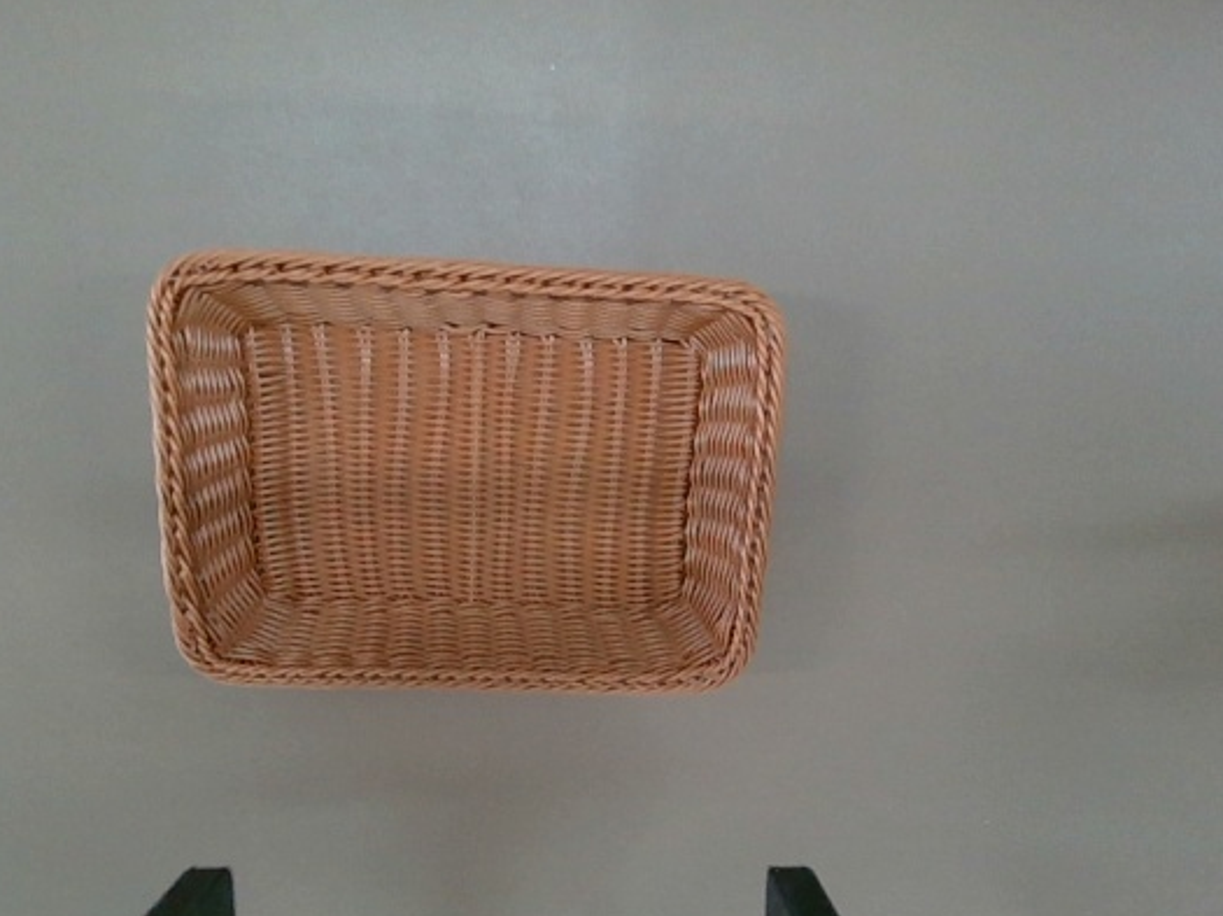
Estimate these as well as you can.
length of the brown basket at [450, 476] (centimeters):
34.1
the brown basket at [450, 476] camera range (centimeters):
56.2
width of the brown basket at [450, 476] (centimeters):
24.0
